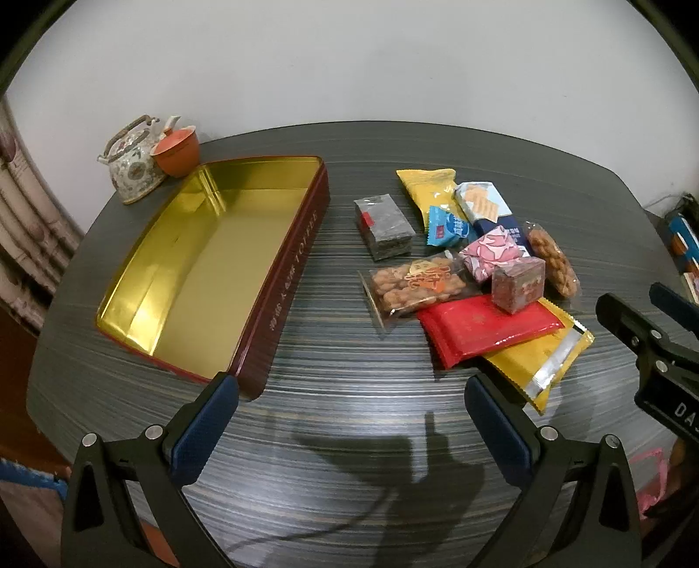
**Farther one, the open gold-lined toffee tin at (205,267) or the dark table at (350,358)? Answer in a sentence.**
Between the open gold-lined toffee tin at (205,267) and the dark table at (350,358), the more distant from the lens is the open gold-lined toffee tin.

**The red packet at (485,326) or the dark block packet at (383,225), which one's closer? Answer in a sentence.**
Looking at the dark block packet at (383,225) and the red packet at (485,326), what sits nearer the lens is the red packet.

**Which object lies further away from the lens, the orange cup at (177,149) or the yellow packet at (542,354)? Answer in a sentence.**
Of the orange cup at (177,149) and the yellow packet at (542,354), the one farther from the camera is the orange cup.

**Tell me the distance between the orange cup at (177,149) and the peanut bag at (415,284). Answer in a sentence.**
Measured point to point, the orange cup at (177,149) and the peanut bag at (415,284) are 15.4 in apart.

**the depth at the small brown box at (519,284)? Answer in a sentence.**
Along the camera's viewing axis, the small brown box at (519,284) is 6.7 in out.

**hey which is further back, the spot at pixel (572,247) or the peanut bag at (415,284)
Answer in a sentence.**
Between the spot at pixel (572,247) and the peanut bag at (415,284), the greater distance from the camera belongs to the spot at pixel (572,247).

**depth of the spot at pixel (445,355)
Answer in a sentence.**
The z-distance from the camera to the spot at pixel (445,355) is 6.7 in.

**is the spot at pixel (535,212) more distant from the lens than the spot at pixel (200,308)
Yes or no?**
Yes

